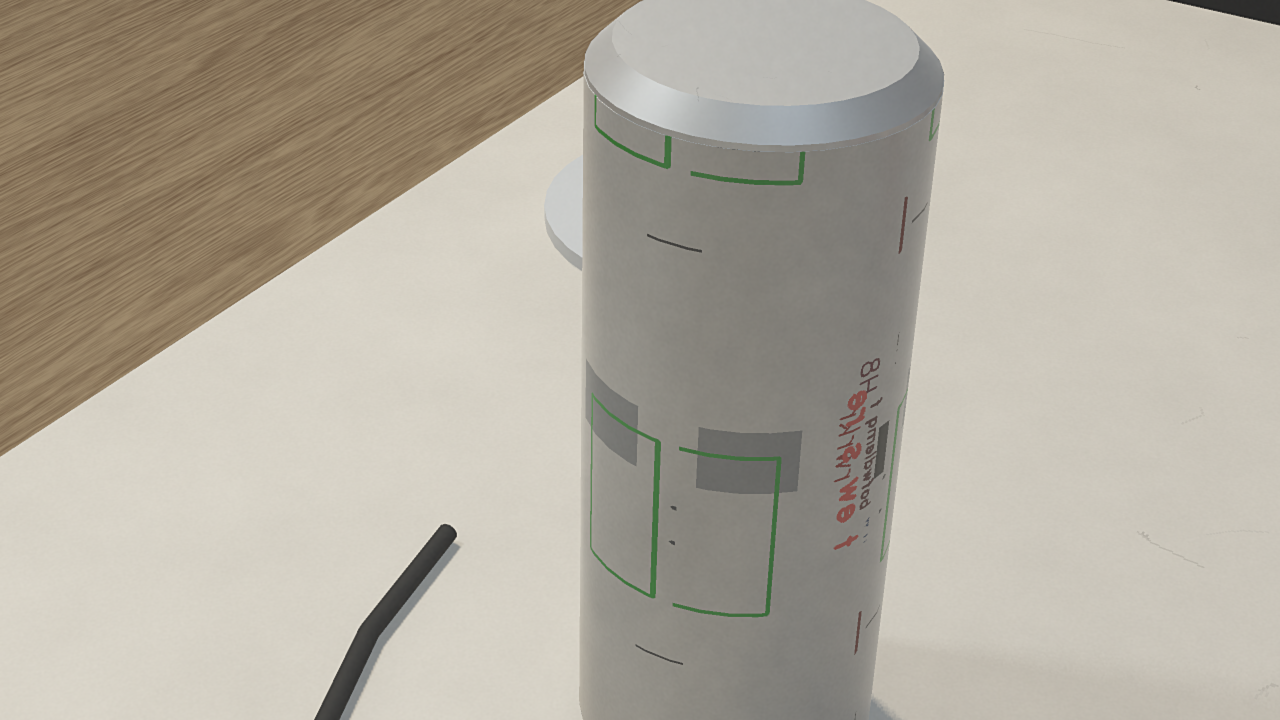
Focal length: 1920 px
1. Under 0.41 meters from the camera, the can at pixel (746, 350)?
Yes
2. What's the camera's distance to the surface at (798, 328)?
0.278 meters
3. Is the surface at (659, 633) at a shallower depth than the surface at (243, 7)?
Yes
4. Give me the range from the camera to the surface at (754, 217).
0.267 meters
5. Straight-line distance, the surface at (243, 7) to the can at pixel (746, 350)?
2.182 meters
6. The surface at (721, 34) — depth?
0.282 meters
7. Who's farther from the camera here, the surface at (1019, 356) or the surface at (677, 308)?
The surface at (1019, 356)
